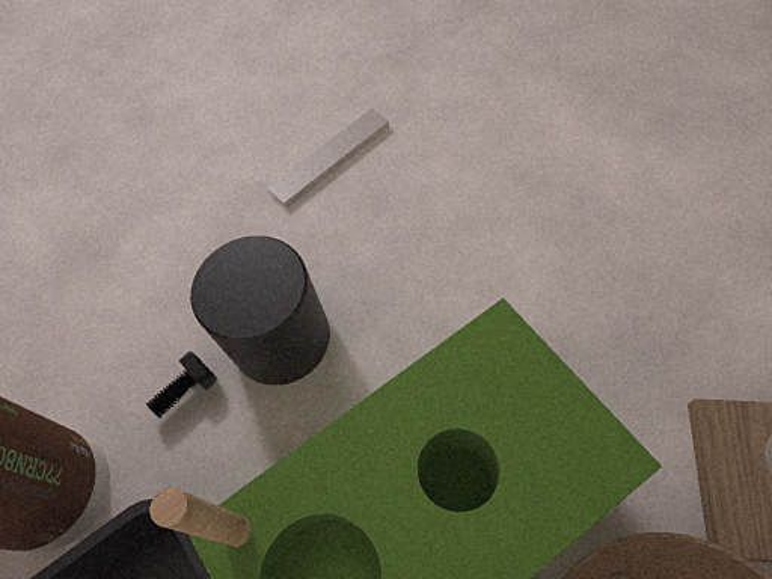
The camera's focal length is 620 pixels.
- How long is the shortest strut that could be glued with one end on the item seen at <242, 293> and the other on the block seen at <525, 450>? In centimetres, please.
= 5.4
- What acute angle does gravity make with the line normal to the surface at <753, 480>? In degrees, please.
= 0
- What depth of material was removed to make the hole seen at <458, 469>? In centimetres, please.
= 3.7
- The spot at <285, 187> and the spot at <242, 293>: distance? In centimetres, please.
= 12.2
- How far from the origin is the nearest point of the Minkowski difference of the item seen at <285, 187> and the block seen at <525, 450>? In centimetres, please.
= 15.7
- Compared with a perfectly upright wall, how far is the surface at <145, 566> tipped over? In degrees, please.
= 90
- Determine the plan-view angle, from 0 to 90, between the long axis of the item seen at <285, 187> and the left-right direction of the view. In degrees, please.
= 43
